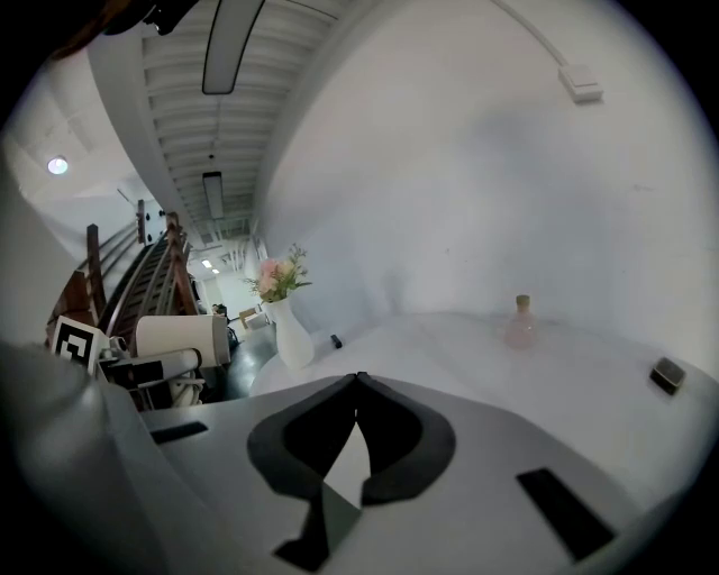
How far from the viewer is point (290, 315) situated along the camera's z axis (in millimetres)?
449

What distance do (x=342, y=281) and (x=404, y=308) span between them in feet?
1.465

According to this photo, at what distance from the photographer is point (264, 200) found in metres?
1.859

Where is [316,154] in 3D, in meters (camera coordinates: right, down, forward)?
(-0.254, -0.797, 0.839)

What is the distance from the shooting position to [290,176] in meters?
1.159

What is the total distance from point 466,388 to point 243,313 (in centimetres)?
599.1

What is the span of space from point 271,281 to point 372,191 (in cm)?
53.6

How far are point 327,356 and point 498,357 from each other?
435mm

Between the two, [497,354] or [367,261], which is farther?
[367,261]

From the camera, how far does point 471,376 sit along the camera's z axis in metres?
0.265

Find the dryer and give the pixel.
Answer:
[180,337]

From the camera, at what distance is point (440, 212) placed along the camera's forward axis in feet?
1.559

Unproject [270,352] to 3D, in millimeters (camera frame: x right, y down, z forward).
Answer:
(-1414, 1016, 2430)

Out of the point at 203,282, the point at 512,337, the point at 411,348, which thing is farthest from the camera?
the point at 203,282

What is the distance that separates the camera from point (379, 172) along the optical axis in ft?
1.932

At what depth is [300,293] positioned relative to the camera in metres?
1.660

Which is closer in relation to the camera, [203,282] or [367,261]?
[367,261]

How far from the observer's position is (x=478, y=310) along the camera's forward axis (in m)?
0.472
